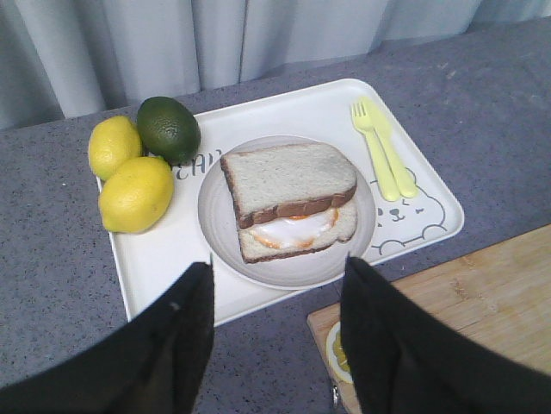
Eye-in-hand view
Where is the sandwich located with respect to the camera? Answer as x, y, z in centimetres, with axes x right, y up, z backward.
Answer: (1.6, -0.2, -43.6)
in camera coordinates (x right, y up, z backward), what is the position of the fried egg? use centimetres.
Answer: (2.4, -4.5, -44.5)
